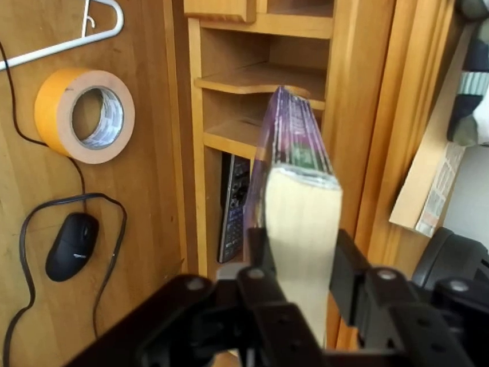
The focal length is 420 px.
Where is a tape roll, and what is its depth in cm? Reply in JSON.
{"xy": [70, 82], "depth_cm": 49.1}
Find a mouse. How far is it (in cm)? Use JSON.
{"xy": [72, 248], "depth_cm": 59.1}
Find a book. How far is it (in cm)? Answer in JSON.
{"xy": [294, 195], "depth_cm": 15.3}
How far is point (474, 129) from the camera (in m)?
0.28
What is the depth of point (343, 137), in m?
0.34
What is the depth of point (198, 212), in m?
0.59
